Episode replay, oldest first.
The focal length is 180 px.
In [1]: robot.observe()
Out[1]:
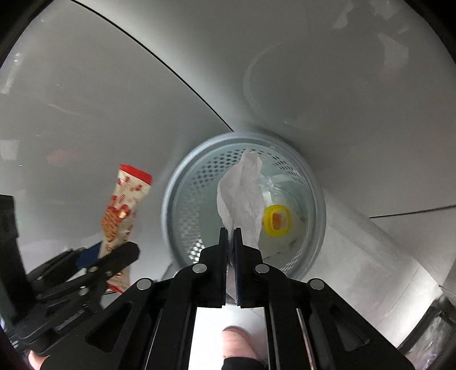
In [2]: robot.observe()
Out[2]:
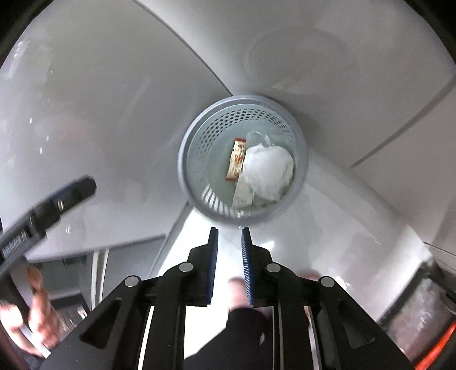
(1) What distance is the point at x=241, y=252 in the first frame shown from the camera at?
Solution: 0.094 m
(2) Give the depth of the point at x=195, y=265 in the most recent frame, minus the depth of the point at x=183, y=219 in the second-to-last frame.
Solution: -0.253 m
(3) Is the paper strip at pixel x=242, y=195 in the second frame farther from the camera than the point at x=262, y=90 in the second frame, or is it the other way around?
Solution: The paper strip at pixel x=242, y=195 in the second frame
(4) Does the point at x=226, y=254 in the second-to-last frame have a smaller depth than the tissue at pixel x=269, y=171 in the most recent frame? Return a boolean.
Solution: True
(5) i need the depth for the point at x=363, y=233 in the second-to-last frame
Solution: 0.339 m
